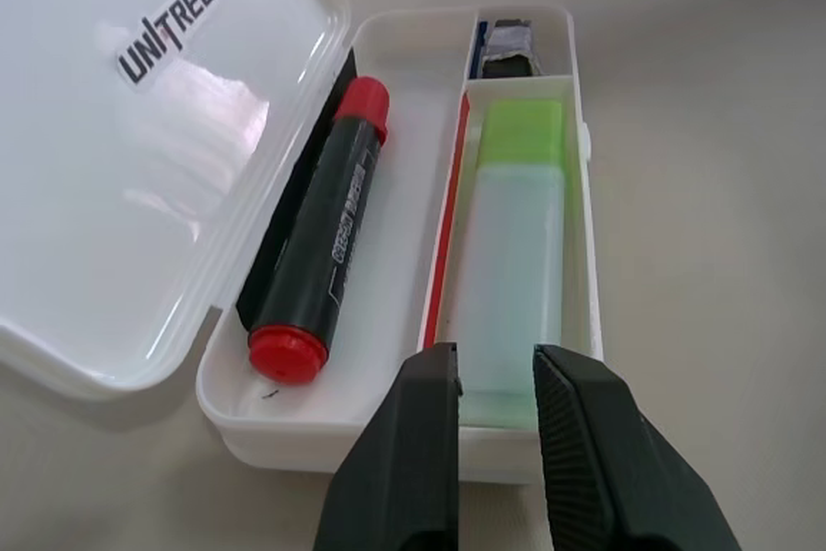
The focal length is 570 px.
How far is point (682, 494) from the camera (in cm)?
6.2
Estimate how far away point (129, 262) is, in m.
0.12
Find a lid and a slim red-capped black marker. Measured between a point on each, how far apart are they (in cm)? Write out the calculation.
Lid: at (523, 130), depth ≈ 15.9 cm
Slim red-capped black marker: at (291, 335), depth ≈ 12.4 cm
Difference in the image plane ≈ 8.0 cm
Depth difference = 15.9 − 12.4 = 3.5 cm
Straight-line distance = √(difference in the image plane² + depth difference²) = √(8.0² + 3.5²) = 8.7 cm
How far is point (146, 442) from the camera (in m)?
0.13
